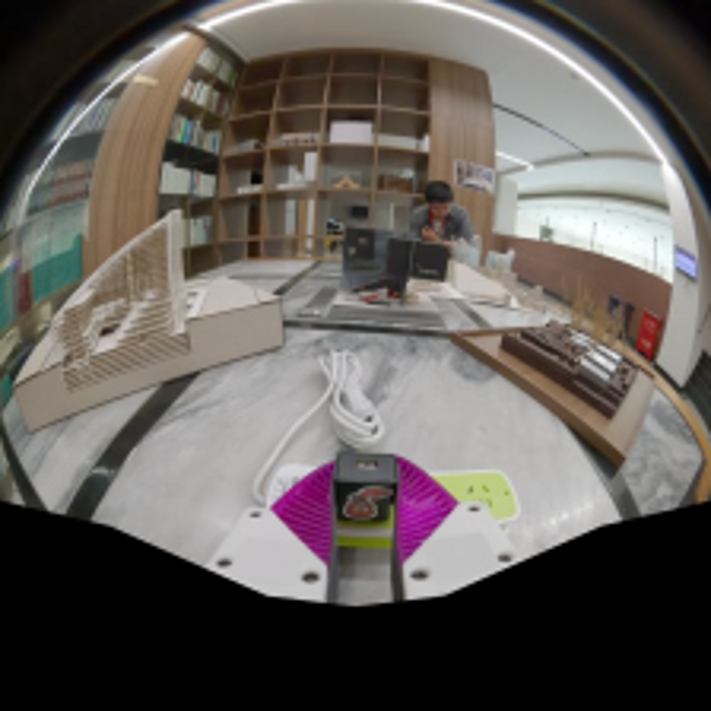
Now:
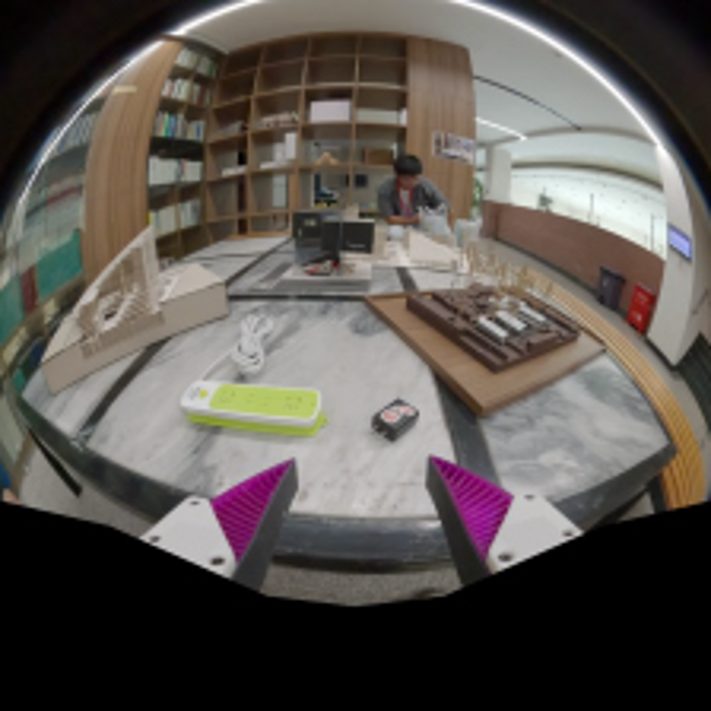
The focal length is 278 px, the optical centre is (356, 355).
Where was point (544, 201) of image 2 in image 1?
[546, 232]
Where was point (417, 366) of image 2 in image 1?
[550, 419]
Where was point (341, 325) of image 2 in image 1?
[443, 368]
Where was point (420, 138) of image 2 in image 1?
[442, 165]
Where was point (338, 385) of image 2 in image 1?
[491, 455]
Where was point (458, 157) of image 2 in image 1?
[480, 187]
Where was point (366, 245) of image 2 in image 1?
[439, 272]
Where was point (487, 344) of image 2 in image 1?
[599, 388]
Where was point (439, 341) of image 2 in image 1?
[553, 387]
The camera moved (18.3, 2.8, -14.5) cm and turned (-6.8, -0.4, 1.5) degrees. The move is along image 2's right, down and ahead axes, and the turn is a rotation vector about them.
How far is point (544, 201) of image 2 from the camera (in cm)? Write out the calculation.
In image 1: (546, 232)
Lens distortion: too large to triangulate
Depth by eye ≈ 491.2 cm
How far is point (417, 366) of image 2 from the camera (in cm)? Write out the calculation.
In image 1: (550, 419)
Lens distortion: too large to triangulate
Depth by eye ≈ 47.2 cm
